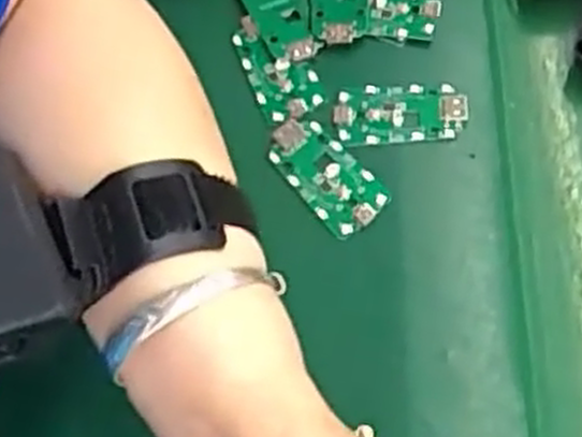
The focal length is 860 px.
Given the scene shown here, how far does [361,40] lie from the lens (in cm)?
43.5

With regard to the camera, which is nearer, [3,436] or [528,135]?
[3,436]

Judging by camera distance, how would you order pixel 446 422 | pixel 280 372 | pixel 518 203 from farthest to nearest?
1. pixel 518 203
2. pixel 446 422
3. pixel 280 372

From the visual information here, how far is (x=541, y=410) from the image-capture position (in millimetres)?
363

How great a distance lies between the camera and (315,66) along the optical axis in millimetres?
433

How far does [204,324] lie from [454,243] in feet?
0.482

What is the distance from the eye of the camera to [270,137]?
0.422 meters

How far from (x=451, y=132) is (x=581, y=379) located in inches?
5.04

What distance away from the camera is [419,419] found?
1.187ft

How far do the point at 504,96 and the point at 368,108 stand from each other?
0.069 meters

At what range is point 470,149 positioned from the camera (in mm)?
408

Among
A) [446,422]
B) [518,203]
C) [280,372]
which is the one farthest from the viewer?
[518,203]

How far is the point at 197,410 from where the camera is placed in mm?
281

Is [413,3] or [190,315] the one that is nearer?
[190,315]

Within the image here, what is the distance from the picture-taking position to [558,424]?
0.360 meters

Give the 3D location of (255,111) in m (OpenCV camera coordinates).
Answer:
(-0.017, -0.054, 0.432)

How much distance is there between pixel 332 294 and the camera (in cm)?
38.9

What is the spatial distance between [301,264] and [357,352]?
0.048m

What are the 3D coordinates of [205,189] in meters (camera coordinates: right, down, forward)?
(-0.029, -0.011, 0.308)

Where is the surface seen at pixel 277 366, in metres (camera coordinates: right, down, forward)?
(-0.003, 0.047, 0.285)

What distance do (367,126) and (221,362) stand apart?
0.174 metres

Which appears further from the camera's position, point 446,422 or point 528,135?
point 528,135

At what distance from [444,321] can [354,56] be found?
144 mm
